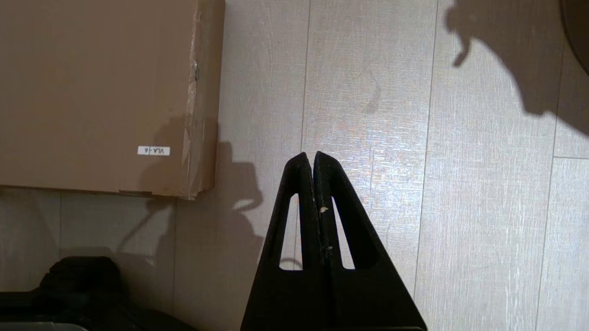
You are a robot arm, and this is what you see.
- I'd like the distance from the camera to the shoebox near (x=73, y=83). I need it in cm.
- ~43.2 centimetres.
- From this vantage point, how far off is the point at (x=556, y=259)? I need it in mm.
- ~601 millimetres.
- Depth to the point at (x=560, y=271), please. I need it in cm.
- ~60.1 centimetres.
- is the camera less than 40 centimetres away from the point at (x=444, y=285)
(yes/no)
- No.
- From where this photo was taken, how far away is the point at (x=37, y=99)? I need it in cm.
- ~43.0 centimetres.
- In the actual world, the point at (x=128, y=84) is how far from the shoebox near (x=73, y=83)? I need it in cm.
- ~7.2 centimetres.
